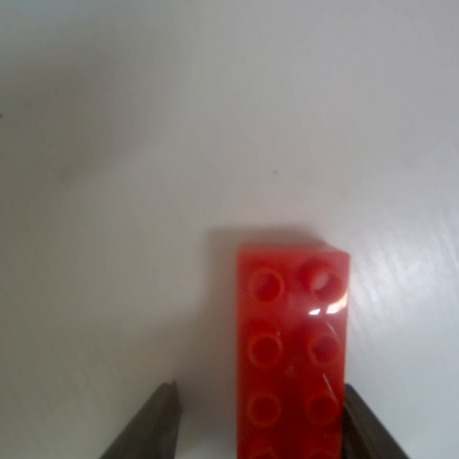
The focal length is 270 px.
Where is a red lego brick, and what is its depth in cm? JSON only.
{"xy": [291, 299], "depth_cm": 7.6}
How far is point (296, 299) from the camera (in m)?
0.076
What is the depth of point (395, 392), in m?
0.101
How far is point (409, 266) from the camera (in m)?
0.094
